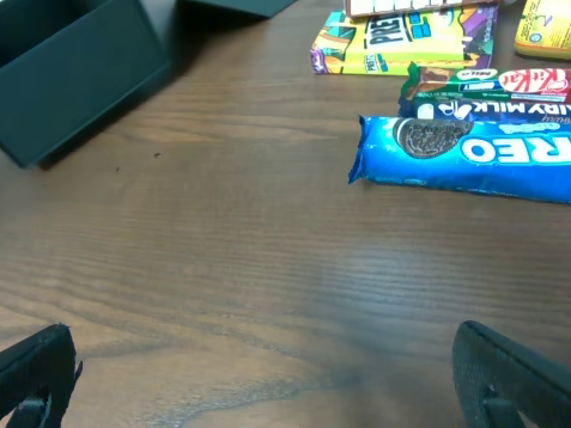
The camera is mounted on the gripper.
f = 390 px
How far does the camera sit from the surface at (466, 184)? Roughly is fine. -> Looks like 25cm.
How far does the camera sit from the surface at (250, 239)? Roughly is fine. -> Looks like 27cm.
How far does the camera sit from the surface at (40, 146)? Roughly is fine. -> Looks like 34cm.
